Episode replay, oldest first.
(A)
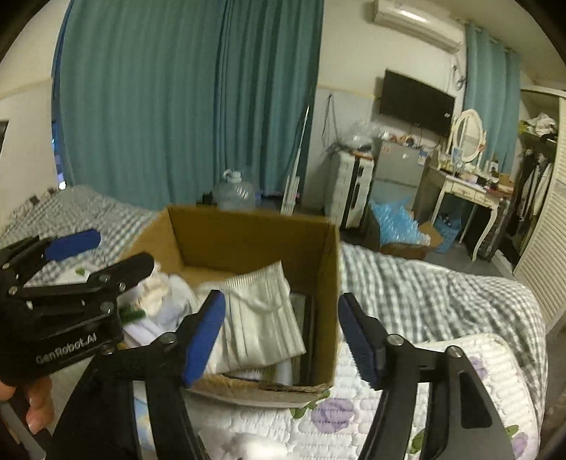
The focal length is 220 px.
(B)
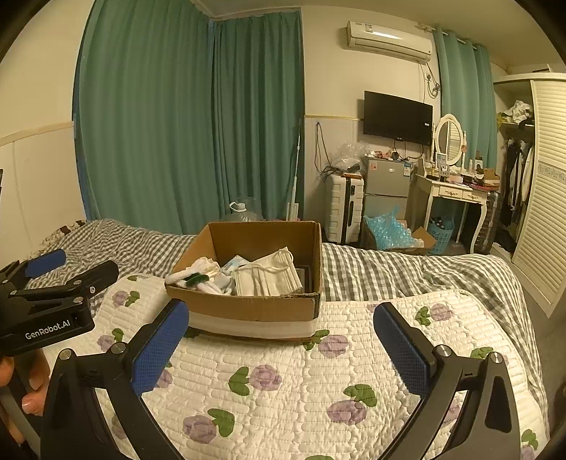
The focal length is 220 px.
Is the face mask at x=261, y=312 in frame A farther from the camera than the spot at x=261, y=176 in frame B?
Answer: nope
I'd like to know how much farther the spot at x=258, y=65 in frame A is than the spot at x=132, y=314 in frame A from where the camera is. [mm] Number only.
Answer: 1433
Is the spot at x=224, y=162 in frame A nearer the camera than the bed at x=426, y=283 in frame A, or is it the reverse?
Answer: bed at x=426, y=283 in frame A
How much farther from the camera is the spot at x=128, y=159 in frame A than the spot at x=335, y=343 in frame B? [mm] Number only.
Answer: 681
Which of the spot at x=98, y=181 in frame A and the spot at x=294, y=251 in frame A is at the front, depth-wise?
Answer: spot at x=294, y=251 in frame A
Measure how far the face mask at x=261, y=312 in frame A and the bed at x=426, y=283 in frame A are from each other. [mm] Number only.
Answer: 329
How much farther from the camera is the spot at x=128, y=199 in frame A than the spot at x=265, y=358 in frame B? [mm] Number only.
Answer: 768
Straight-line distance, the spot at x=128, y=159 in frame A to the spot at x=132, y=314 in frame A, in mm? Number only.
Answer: 1210
